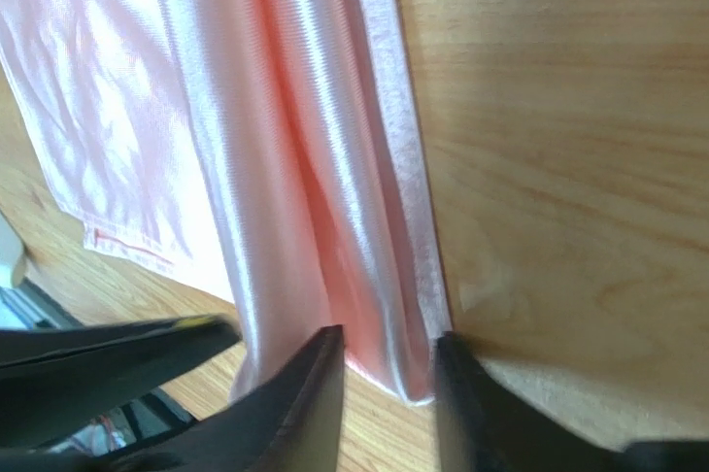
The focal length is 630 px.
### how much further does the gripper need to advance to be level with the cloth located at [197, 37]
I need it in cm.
4.9 centimetres forward.

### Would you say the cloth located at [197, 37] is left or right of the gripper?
Left, that's it.

